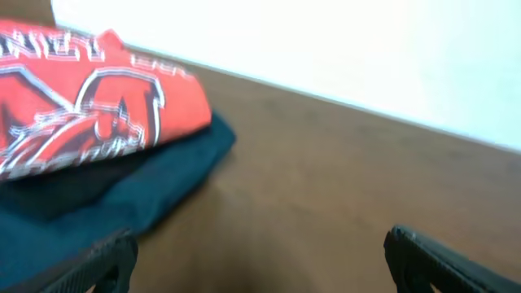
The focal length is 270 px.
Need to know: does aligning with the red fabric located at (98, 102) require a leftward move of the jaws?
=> yes
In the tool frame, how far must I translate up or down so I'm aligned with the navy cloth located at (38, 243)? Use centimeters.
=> 6.5 down
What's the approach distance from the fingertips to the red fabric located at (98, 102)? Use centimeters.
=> 12.3
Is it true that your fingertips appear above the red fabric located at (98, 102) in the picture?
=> no
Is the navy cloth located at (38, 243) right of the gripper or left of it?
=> left
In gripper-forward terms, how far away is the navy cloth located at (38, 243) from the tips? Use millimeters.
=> 59
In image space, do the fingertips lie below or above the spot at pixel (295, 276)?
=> above
